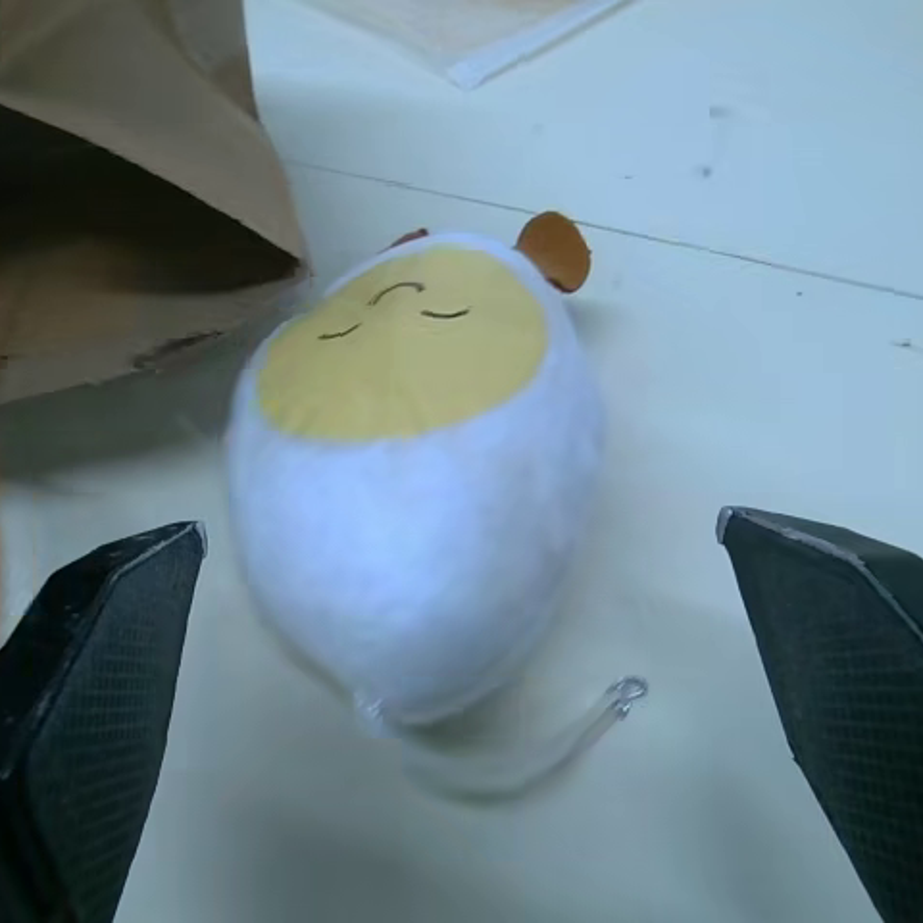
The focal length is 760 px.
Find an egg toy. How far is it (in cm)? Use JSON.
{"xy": [414, 473], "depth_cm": 11.3}
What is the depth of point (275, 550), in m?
0.122
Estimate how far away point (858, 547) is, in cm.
7.7
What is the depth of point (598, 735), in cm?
13.1
